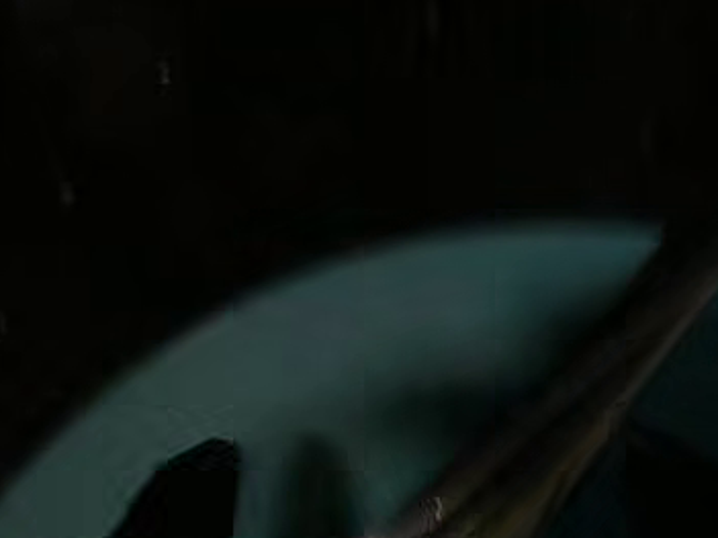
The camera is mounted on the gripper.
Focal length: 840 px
please estimate depth for the fork located at (x=692, y=266)
A) 5.8 inches B) 12.4 inches
Answer:
A
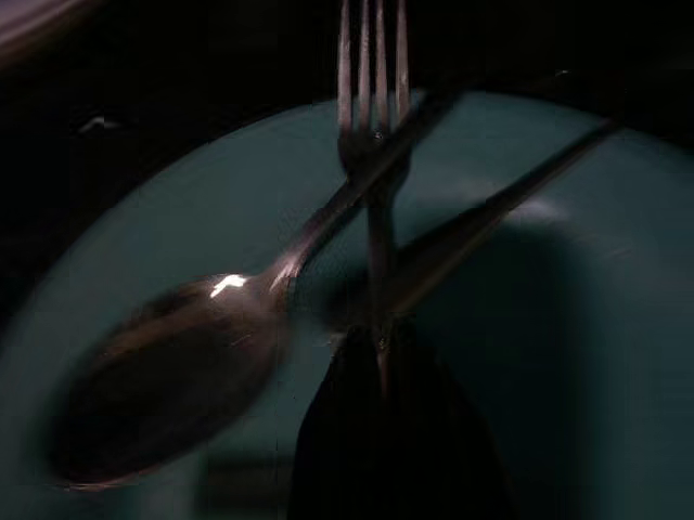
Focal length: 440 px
please estimate depth for the fork located at (x=371, y=120)
A) 2.2 inches B) 4.7 inches
Answer:
B
